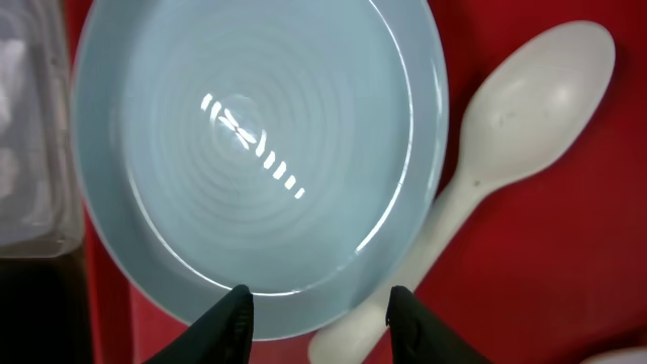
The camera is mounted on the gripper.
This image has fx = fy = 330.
**Question:** What's the distance to point <216, 188> from the camera position?
**Answer:** 16.4 cm from the camera.

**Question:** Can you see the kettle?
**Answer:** no

**Question:** Do you see a white spoon anywhere?
**Answer:** yes

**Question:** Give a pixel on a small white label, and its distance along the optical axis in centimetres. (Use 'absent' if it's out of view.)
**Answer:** absent

